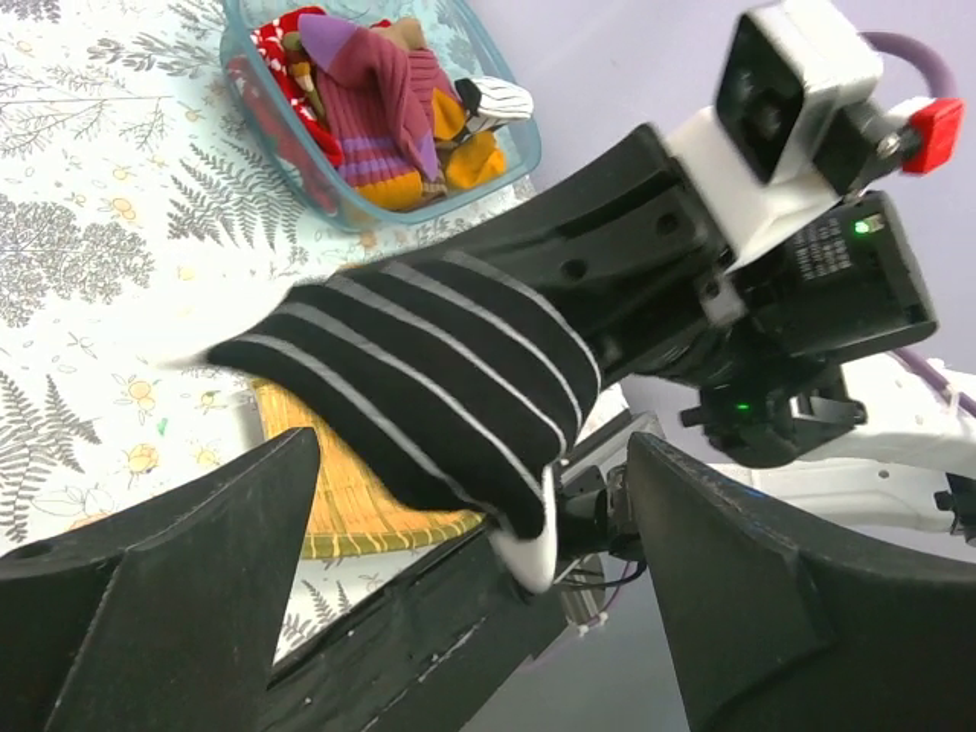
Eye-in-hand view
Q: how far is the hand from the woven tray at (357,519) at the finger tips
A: Approximately 31.2 centimetres
